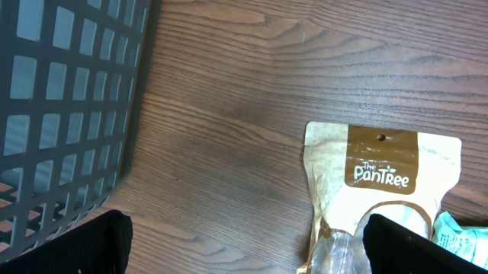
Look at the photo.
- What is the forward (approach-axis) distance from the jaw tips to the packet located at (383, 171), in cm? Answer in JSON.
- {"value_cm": 13.6}
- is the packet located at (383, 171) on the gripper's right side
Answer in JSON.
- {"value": true}
